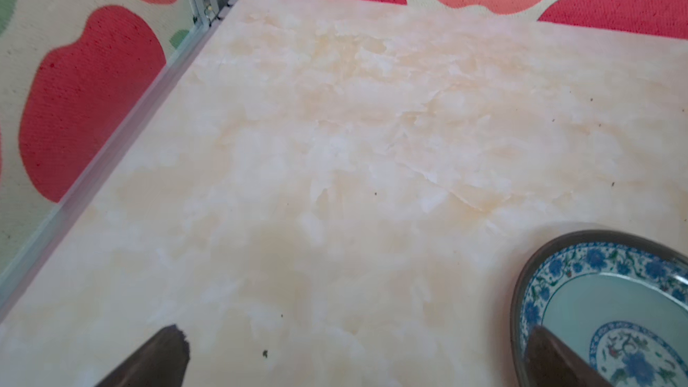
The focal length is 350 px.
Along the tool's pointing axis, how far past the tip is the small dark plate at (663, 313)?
Approximately 7.9 centimeters.

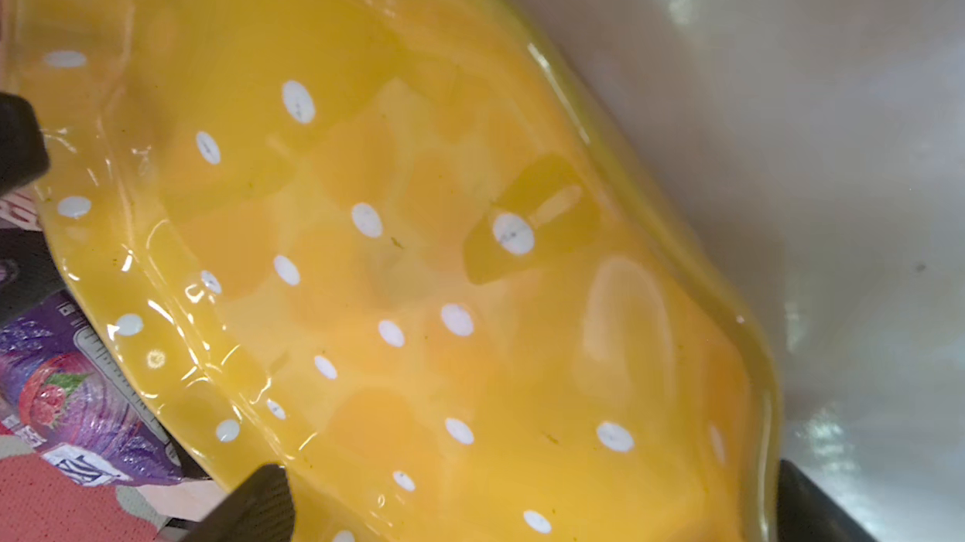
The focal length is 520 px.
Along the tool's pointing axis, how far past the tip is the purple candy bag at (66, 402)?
Approximately 10.1 centimeters.

